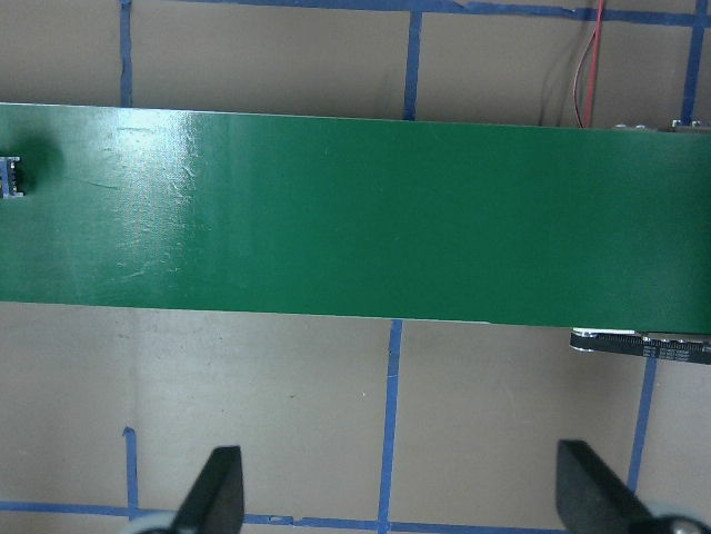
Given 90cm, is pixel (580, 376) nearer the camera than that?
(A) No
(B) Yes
B
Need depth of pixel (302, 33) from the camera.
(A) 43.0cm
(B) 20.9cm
A
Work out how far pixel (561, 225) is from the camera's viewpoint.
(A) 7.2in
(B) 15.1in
B
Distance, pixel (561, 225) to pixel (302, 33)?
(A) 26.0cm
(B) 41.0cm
A
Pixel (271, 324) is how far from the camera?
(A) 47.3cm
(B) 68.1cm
A
